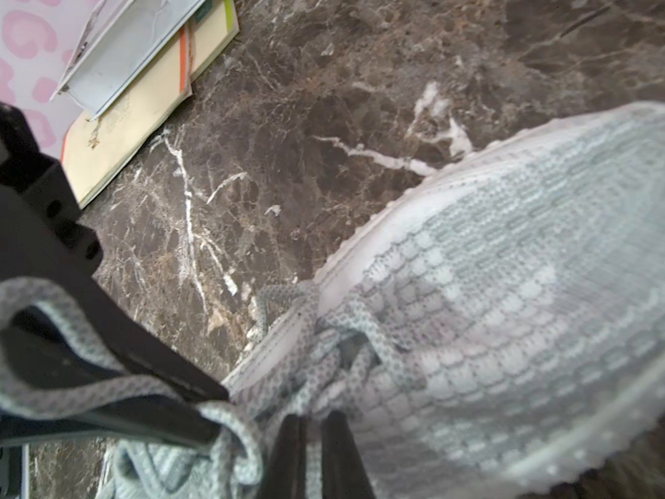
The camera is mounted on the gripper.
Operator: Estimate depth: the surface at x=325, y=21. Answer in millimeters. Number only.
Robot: 231
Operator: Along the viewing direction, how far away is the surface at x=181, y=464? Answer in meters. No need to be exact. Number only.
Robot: 0.10
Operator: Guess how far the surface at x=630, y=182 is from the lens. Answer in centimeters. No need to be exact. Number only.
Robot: 10
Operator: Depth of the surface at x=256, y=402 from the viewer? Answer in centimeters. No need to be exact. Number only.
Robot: 10
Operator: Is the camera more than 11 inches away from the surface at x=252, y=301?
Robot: Nope.
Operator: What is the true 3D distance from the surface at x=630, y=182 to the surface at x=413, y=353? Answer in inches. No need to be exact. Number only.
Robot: 3
